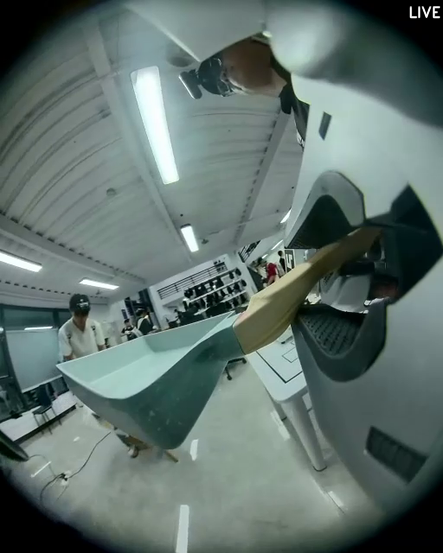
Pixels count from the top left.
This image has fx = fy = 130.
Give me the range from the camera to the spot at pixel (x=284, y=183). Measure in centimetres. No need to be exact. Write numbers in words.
Two hundred sixty-two centimetres
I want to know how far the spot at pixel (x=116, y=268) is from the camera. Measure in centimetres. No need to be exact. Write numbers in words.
Two hundred eighty-five centimetres
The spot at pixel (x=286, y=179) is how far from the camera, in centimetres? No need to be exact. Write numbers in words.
Two hundred forty-nine centimetres
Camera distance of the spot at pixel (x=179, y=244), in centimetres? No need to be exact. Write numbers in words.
Three hundred thirty-three centimetres
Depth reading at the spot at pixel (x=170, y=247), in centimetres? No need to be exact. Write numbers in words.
Three hundred twenty-eight centimetres
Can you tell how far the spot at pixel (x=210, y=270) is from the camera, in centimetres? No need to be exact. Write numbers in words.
Four hundred sixty-two centimetres
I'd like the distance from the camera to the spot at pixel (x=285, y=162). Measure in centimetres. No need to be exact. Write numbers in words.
Two hundred centimetres
